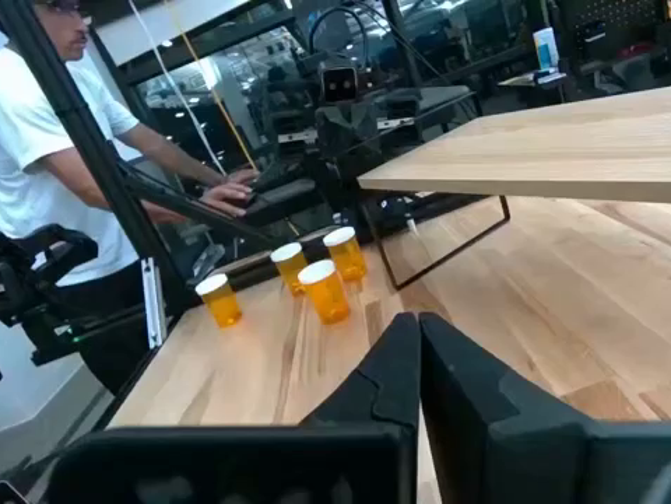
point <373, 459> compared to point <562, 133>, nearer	point <373, 459>
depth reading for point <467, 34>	349 centimeters
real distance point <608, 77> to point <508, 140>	222 centimeters
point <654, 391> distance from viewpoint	27 centimeters
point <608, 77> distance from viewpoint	210 centimeters
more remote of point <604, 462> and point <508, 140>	point <508, 140>
